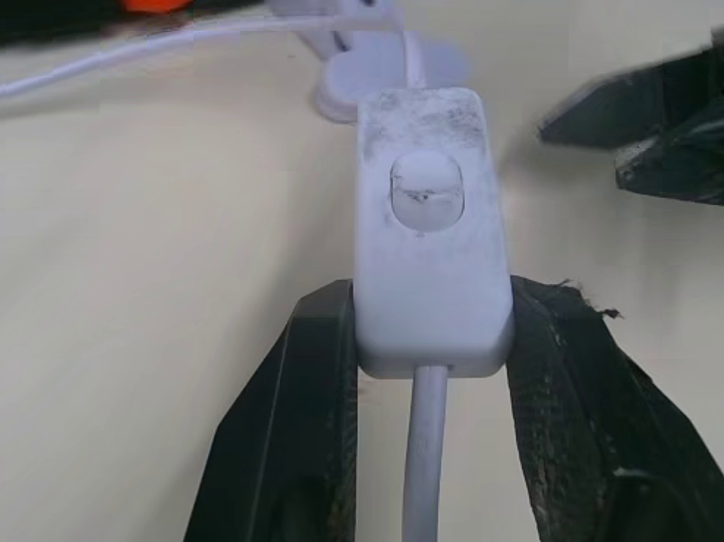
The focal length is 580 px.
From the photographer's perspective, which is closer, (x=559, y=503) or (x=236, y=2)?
(x=559, y=503)

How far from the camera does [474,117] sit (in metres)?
0.105

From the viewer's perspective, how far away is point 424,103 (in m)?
0.109

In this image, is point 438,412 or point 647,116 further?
point 647,116

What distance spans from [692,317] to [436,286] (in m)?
0.182

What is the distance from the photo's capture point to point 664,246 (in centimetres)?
24.1

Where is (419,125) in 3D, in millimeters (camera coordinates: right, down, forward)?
(11, -27, 105)

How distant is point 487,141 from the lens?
10.2cm

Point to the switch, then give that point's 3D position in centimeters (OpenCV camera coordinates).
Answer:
[424, 235], at (1.0, -0.6, 9.1)

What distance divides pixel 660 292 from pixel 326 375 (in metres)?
0.198

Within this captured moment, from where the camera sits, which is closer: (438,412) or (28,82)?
(438,412)

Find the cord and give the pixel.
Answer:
[427, 475]

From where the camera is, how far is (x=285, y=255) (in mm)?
205

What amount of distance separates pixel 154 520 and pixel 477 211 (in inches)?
4.62

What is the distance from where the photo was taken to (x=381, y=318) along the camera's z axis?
0.086 meters

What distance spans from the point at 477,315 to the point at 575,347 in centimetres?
1.6

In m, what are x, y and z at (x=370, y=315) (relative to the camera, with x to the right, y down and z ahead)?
(0.001, 0.007, 0.088)

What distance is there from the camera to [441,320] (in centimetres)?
8.3

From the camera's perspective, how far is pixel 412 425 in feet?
0.293
